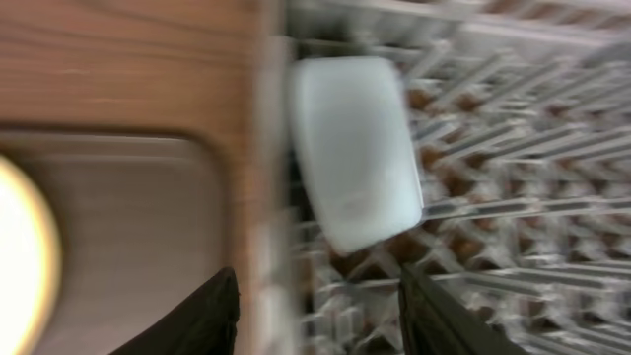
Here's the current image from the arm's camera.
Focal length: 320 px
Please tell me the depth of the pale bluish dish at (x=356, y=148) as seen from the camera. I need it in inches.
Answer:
The pale bluish dish at (x=356, y=148) sits about 6.7 in away.
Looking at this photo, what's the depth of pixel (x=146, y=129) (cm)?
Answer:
About 24.4 cm.
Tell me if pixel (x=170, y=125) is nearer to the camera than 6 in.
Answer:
No
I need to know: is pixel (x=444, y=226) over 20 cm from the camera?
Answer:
Yes
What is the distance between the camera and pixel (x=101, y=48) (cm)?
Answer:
24.8 cm from the camera.
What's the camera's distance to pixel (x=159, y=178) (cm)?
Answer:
That's 23.9 cm.
